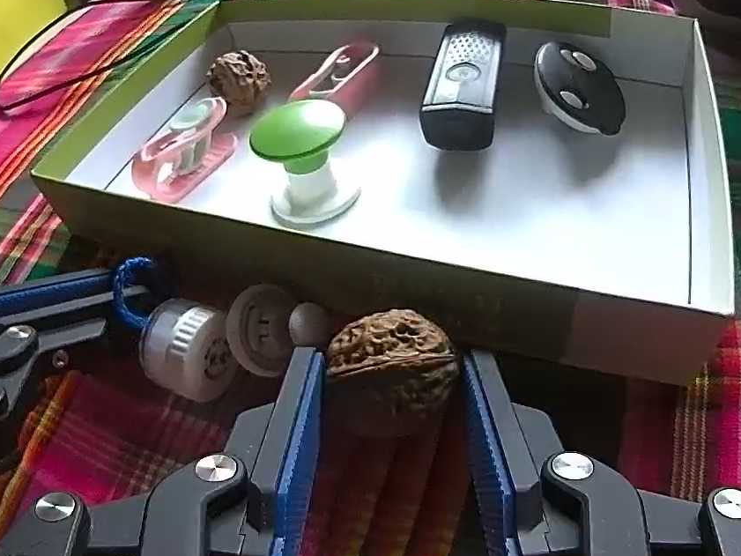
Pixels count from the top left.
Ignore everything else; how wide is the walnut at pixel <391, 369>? 2.8 centimeters.
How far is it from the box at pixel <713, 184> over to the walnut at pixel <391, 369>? 10.8 centimeters.
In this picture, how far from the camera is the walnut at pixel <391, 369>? 11.1 centimeters.
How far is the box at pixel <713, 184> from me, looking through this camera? 13.9 centimeters.
